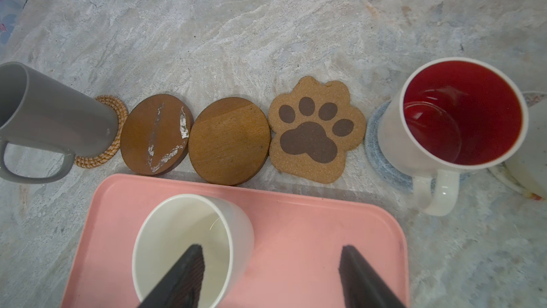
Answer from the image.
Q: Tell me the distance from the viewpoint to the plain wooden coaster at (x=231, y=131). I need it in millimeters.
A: 290mm.
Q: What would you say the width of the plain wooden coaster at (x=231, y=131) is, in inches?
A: About 4.2in across.
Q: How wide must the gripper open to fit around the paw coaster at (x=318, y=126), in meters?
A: I'd estimate 0.116m.
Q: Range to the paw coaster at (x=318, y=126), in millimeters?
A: That's 273mm.
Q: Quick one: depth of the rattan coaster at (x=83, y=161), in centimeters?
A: Depth: 33.4cm.
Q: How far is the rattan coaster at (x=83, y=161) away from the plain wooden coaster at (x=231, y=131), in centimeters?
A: Approximately 23.3cm.
